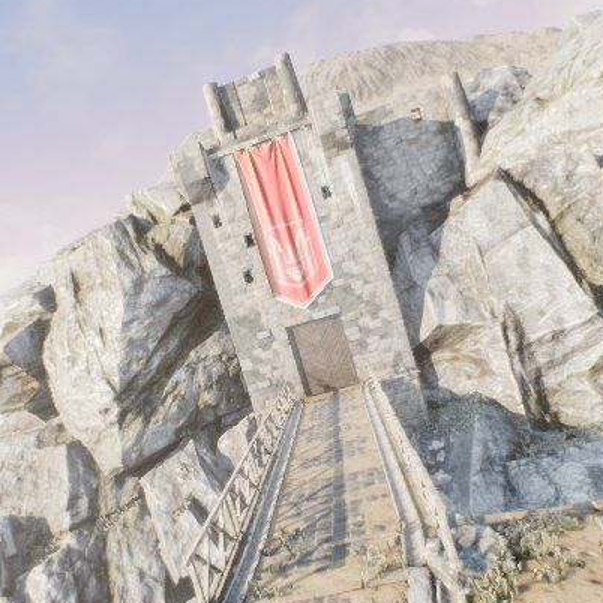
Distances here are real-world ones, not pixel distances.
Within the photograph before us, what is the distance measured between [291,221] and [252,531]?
58.9ft

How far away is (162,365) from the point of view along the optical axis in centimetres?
2678

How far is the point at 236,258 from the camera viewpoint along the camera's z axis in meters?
26.2

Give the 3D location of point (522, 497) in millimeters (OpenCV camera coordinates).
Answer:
(9122, 8220, 20074)

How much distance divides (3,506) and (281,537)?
2490 centimetres

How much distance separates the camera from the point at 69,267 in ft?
98.6

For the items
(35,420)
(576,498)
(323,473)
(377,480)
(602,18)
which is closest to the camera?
(377,480)

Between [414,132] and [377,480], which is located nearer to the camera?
[377,480]

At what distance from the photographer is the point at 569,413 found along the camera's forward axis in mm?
21582

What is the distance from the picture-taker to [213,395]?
2732 centimetres

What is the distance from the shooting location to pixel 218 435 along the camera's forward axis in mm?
27811

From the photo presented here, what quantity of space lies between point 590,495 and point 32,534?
27497mm

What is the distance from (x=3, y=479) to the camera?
27.3 metres

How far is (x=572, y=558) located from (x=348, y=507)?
15.7ft

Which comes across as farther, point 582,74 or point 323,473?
point 582,74

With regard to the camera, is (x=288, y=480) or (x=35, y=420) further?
(x=35, y=420)

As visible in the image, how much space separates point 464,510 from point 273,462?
990 centimetres

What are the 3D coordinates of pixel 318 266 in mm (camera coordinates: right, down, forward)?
(791, -1745, 25806)

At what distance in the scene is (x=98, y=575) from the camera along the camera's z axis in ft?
76.0

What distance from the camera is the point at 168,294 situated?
89.6 feet

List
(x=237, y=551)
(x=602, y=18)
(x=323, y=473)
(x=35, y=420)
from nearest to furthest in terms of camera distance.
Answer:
(x=237, y=551), (x=323, y=473), (x=602, y=18), (x=35, y=420)

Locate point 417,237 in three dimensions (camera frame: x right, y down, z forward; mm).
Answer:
(6366, -3420, 28065)

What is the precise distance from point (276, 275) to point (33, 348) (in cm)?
1730
